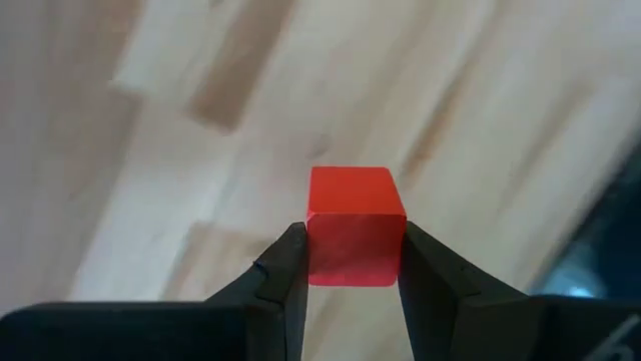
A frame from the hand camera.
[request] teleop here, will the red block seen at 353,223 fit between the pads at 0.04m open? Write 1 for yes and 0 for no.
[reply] 1
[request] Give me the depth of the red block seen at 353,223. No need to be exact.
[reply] Its depth is about 9cm.
